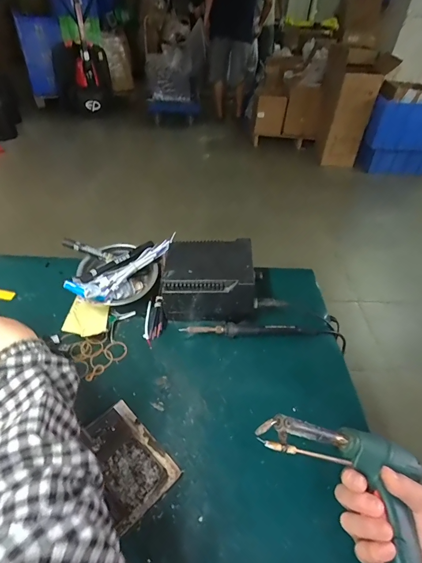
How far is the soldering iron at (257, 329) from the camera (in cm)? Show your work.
Edge pixels: (178, 329), (317, 330)
True size parallel to the image plane ≈ 22.1 cm
Size in the image = √((317 − 178)² + (330 − 329)²) = 139 px
Focal length ≈ 320 px
Depth = focal length × true size ÷ size in the image = 320 × 22.1 ÷ 139 = 50.9 cm
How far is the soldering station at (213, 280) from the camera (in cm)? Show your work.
Edge pixels: (160, 280), (255, 280)
True size parallel to the image plane ≈ 15.6 cm
Size in the image = 255 − 160 = 95 px
Depth = focal length × true size ÷ size in the image = 320 × 15.6 ÷ 95 = 52.5 cm
